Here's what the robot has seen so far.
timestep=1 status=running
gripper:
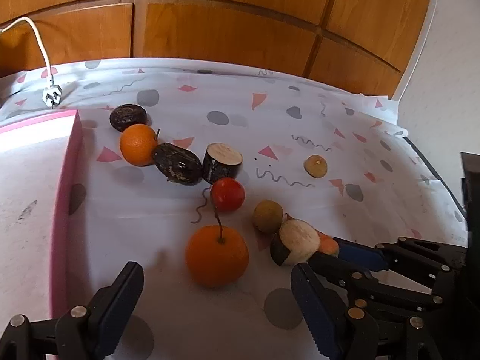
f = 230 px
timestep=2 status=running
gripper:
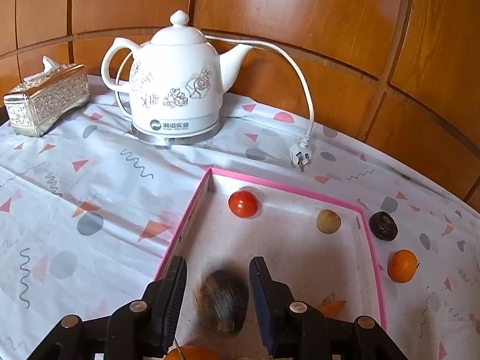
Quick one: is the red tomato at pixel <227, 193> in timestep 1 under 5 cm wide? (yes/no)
Yes
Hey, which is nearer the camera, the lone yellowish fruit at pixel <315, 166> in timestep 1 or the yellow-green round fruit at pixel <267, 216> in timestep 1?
The yellow-green round fruit
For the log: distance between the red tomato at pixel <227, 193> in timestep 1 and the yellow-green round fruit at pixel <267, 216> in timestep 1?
3.7 cm
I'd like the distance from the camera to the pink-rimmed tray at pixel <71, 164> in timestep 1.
17.5 cm
